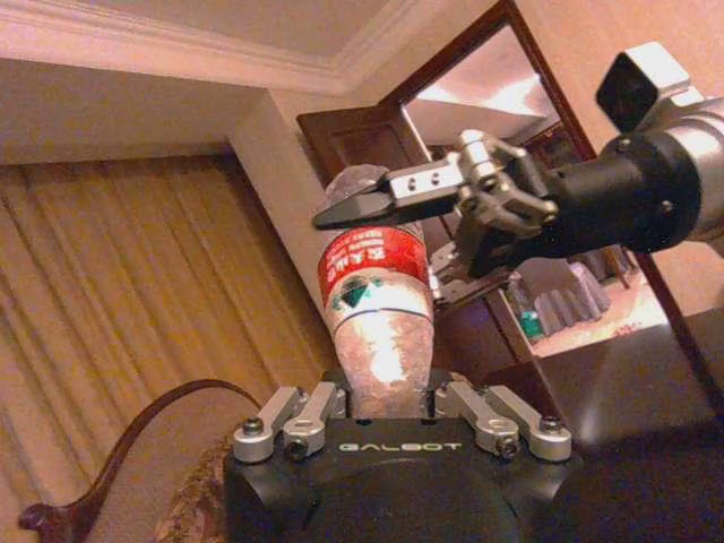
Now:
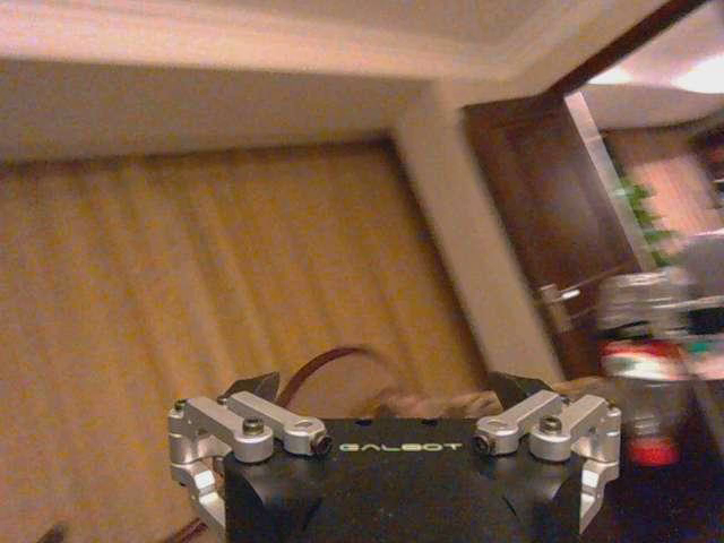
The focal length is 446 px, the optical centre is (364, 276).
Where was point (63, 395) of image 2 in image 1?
out of view
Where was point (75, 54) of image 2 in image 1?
out of view
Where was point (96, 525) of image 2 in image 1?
out of view
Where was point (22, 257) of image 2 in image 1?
out of view
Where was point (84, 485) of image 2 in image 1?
out of view
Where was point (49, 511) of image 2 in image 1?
out of view
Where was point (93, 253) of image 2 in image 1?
out of view
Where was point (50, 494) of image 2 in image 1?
out of view
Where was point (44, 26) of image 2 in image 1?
out of view
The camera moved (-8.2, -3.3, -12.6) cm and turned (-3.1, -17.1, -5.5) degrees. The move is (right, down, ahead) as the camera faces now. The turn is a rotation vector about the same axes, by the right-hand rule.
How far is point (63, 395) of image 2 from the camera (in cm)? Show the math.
Same point in image 1: out of view, so can't triangulate
Depth ≈ 139.7 cm
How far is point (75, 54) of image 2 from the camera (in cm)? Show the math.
Same point in image 1: out of view, so can't triangulate
Depth ≈ 118.7 cm
